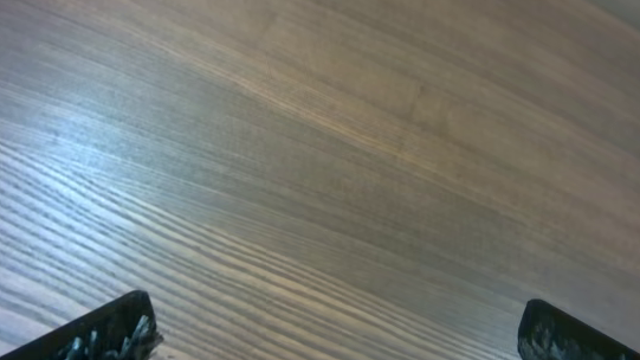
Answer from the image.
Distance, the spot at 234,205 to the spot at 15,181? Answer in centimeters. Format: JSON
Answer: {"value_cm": 15.1}
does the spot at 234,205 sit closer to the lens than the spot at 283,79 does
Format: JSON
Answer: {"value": true}
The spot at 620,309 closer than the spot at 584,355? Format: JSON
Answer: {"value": false}
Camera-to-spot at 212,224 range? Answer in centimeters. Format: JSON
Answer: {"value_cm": 30.2}
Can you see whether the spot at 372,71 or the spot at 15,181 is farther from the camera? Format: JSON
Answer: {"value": "spot at 372,71"}
